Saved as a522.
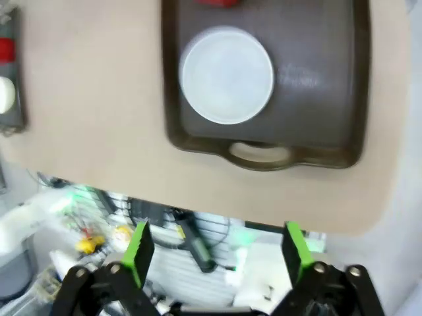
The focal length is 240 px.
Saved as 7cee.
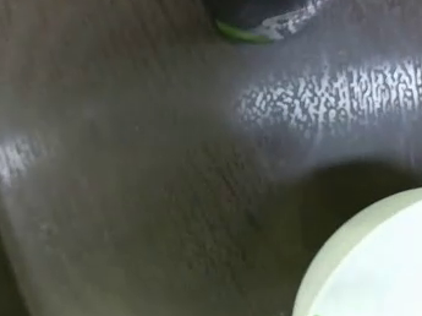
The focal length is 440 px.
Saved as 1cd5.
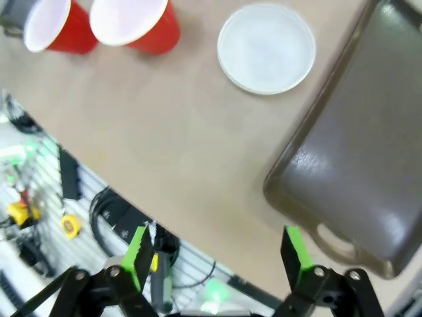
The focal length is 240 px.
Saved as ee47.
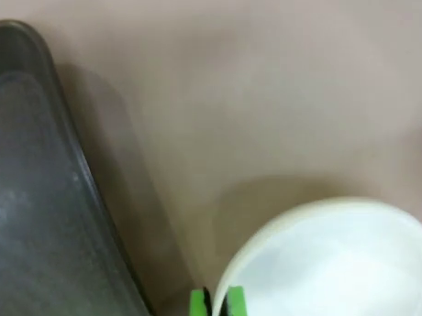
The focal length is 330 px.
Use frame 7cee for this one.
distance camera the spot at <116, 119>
Estimated at 0.177 m.
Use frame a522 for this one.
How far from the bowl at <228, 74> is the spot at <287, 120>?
That's roughly 0.105 m.
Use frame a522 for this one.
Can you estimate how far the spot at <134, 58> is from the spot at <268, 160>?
Around 0.276 m.
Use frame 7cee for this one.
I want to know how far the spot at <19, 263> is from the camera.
0.192 m, roughly.
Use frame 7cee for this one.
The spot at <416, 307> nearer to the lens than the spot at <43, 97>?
Yes
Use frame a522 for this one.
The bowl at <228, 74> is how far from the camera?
The camera is 0.320 m from the bowl at <228, 74>.
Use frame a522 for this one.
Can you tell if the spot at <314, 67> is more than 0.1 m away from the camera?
Yes
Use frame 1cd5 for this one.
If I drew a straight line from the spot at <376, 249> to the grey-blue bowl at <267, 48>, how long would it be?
About 0.338 m apart.
